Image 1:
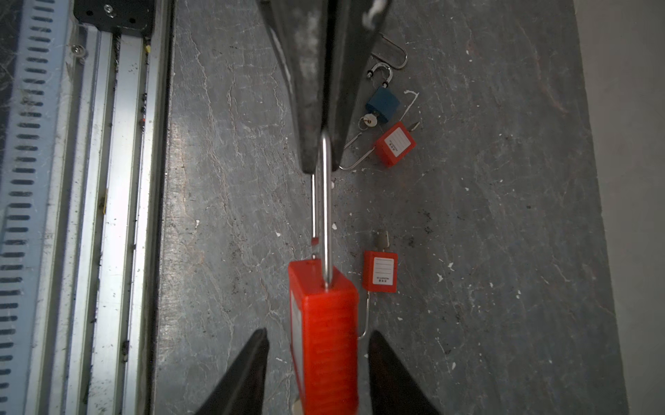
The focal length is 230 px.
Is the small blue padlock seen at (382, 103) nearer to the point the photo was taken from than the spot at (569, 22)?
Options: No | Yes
Yes

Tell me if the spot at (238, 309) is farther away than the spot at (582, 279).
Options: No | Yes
No

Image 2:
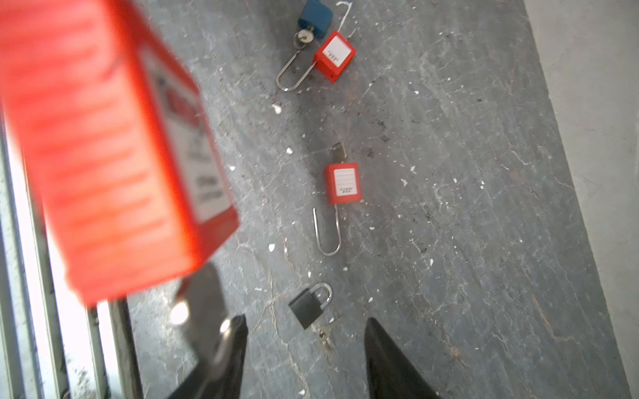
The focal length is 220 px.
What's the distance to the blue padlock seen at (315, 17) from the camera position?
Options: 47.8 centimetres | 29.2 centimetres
29.2 centimetres

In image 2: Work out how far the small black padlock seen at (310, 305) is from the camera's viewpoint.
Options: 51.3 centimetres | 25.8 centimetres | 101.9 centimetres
25.8 centimetres

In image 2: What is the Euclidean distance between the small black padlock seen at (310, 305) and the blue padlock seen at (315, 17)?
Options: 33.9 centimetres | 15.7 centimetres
33.9 centimetres

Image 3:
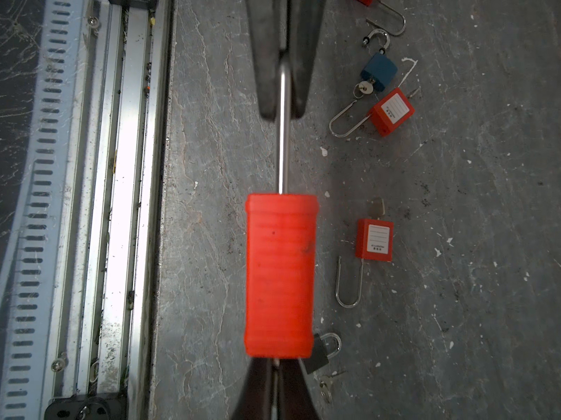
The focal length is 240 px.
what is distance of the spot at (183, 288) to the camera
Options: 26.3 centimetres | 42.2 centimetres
26.3 centimetres

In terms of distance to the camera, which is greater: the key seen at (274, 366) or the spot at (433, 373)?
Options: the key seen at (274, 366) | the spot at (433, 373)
the spot at (433, 373)

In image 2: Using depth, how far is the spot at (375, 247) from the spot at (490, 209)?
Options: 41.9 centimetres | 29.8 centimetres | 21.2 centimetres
21.2 centimetres

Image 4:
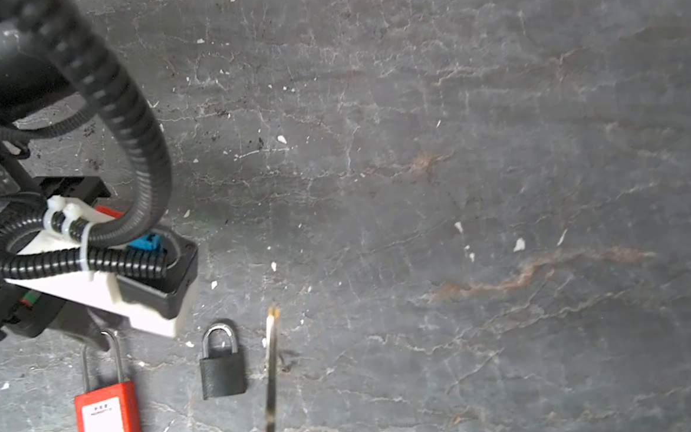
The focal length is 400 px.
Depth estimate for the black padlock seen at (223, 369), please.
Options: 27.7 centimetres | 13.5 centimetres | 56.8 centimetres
27.7 centimetres

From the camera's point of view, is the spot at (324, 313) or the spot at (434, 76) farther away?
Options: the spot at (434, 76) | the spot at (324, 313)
the spot at (434, 76)

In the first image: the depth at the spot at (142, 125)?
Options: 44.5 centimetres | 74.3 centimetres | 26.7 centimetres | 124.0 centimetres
26.7 centimetres

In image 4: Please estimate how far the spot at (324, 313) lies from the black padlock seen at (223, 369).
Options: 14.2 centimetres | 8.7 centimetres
8.7 centimetres

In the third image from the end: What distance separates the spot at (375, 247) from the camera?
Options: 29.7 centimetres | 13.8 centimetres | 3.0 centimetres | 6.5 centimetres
29.7 centimetres

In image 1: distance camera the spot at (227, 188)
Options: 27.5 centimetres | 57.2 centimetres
27.5 centimetres

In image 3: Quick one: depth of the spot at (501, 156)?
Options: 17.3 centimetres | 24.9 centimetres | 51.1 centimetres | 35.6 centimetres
35.6 centimetres

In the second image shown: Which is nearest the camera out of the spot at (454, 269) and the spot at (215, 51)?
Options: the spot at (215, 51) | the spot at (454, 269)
the spot at (215, 51)

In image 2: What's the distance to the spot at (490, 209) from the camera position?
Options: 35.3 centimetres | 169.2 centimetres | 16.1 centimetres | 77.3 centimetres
35.3 centimetres

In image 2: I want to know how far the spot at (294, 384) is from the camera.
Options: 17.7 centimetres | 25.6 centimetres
25.6 centimetres

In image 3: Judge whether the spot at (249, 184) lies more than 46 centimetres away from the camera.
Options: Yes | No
No

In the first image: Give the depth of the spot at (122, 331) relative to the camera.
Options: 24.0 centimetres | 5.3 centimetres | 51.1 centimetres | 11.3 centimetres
24.0 centimetres

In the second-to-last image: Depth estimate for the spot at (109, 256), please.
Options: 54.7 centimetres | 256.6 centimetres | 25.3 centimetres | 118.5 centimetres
25.3 centimetres

